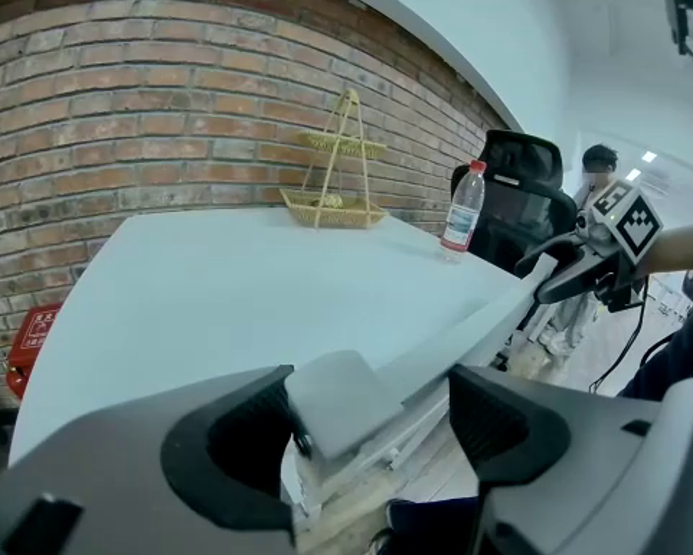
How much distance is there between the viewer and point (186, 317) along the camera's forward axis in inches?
8.32

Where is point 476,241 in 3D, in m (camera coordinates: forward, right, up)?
(0.809, 0.541, 0.147)

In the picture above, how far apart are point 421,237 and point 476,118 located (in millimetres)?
934

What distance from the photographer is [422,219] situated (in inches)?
41.19

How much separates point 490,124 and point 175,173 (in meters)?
1.552

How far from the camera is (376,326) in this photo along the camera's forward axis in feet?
0.819

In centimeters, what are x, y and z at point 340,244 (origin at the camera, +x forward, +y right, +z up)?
(44.8, -1.2, 6.8)

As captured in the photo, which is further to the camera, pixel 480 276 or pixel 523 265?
pixel 480 276

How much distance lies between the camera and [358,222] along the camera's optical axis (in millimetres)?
531

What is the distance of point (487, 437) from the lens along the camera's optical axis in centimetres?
5.7

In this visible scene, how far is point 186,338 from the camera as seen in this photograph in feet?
0.622

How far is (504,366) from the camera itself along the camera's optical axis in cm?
107.3

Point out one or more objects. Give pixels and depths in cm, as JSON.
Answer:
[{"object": "chair", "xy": [517, 212], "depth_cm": 62.0}]

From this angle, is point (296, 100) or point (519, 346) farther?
point (519, 346)

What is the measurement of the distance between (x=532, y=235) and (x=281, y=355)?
860 millimetres

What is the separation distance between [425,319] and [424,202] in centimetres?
88.1

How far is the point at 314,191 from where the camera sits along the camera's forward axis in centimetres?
67.2

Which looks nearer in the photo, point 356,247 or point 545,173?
point 356,247
